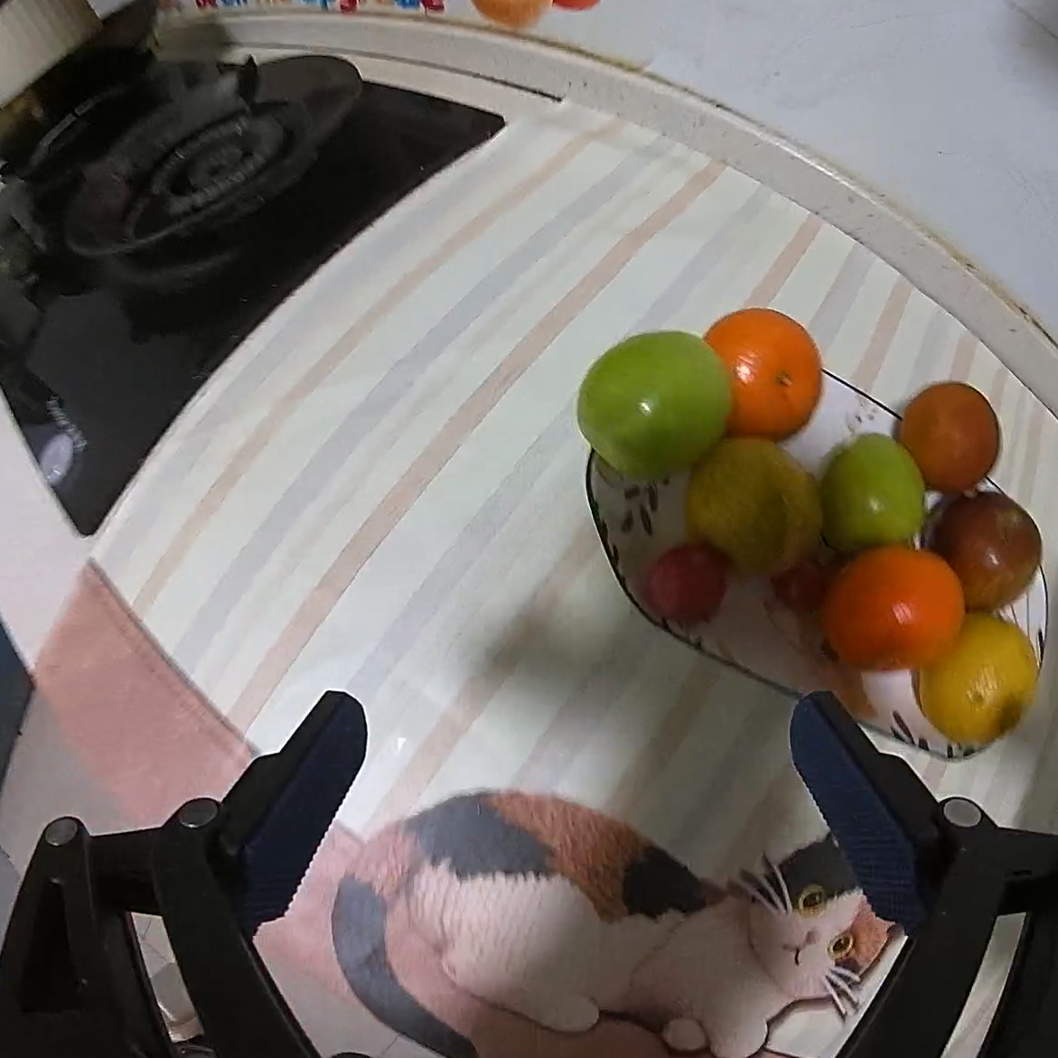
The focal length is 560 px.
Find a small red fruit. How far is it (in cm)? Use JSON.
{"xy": [689, 574], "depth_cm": 20.3}
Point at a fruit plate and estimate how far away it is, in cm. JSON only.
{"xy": [754, 635], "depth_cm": 22.8}
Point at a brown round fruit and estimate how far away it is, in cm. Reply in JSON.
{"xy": [986, 538], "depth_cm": 20.5}
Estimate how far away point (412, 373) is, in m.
0.264
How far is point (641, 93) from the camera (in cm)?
30.9
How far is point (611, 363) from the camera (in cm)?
19.3
